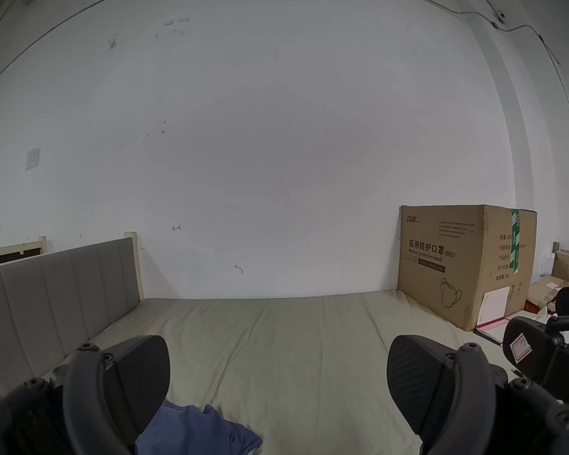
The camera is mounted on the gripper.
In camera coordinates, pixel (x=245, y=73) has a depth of 108.1 cm.
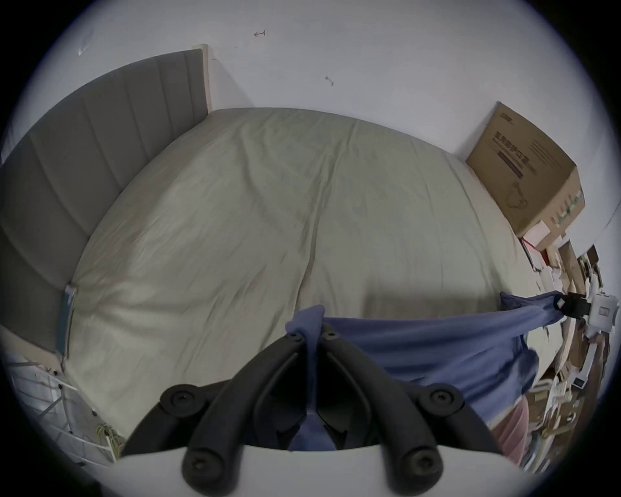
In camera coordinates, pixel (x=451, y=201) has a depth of 44.8 cm.
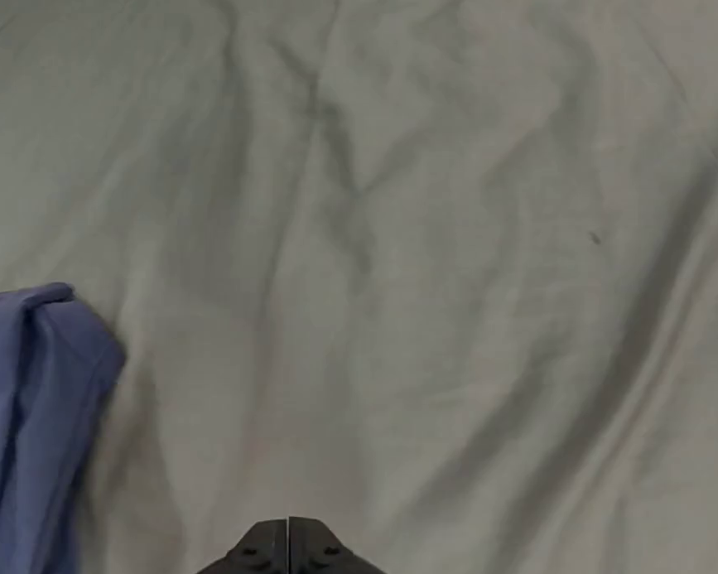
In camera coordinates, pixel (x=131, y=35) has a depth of 33.4 cm.
